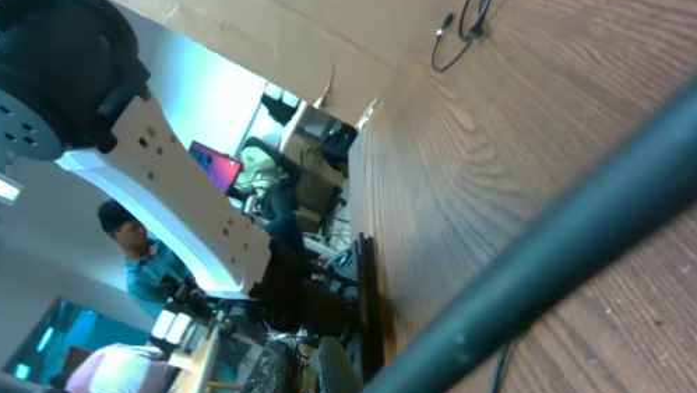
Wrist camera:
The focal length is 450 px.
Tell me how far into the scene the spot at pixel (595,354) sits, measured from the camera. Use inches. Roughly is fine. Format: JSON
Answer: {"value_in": 10}
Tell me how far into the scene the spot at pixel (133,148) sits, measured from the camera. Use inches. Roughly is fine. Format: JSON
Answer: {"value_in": 11}
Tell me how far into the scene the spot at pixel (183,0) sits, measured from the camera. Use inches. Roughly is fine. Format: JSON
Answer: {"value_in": 34}
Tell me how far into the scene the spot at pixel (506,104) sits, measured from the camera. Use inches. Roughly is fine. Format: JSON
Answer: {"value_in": 17}
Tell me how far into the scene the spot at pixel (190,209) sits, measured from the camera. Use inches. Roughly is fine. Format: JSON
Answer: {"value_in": 13}
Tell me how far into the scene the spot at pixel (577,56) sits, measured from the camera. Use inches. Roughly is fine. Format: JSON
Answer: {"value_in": 15}
